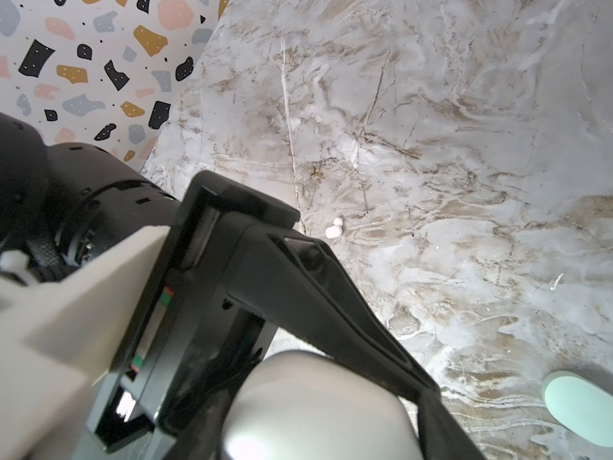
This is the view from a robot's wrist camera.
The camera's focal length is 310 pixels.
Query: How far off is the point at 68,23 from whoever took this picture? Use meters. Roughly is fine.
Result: 0.49 m
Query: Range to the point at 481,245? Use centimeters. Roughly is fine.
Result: 31 cm
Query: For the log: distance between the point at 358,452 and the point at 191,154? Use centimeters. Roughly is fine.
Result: 55 cm
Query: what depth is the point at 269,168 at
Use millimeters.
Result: 462 mm
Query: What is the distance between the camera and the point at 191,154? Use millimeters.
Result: 551 mm
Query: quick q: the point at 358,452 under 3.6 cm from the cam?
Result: no
